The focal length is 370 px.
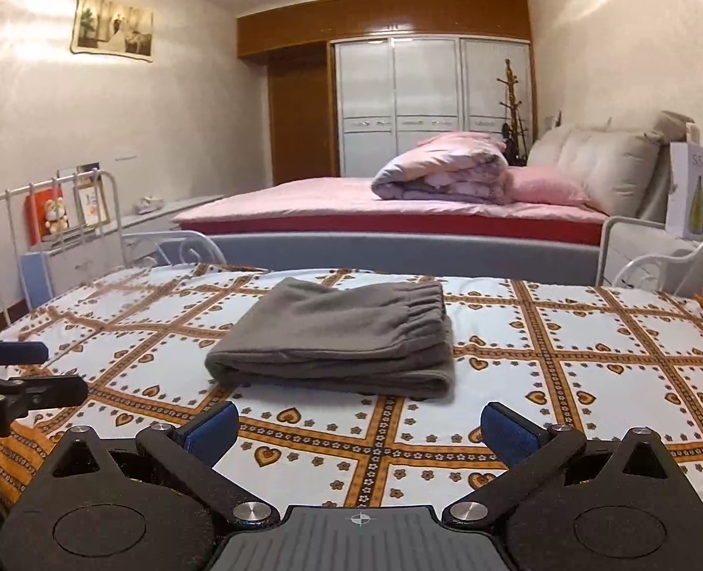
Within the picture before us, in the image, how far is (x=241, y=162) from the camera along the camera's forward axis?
4.219 m

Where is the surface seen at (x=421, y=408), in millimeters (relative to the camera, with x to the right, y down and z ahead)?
(76, 132, 377)

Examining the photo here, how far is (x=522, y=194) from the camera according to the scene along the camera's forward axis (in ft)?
4.522

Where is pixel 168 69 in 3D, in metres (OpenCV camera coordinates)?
(-1.749, -2.103, 2.784)

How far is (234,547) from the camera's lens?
45 mm

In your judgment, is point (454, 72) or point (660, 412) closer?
point (660, 412)

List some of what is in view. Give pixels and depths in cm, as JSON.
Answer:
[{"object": "pink bed", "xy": [361, 207], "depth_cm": 140.5}]

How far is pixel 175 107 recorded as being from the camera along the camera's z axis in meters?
2.984

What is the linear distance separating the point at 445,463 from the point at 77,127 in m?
3.034

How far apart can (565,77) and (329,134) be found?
2795 mm

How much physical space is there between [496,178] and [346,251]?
0.671 meters

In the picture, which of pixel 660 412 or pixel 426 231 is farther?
pixel 426 231

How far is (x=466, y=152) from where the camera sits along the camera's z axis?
1.336m

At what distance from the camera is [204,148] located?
351.5 centimetres

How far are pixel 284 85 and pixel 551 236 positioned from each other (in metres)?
4.269

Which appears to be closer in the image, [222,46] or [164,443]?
[164,443]

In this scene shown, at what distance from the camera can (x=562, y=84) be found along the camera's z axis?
2392mm

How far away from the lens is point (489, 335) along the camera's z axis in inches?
20.57
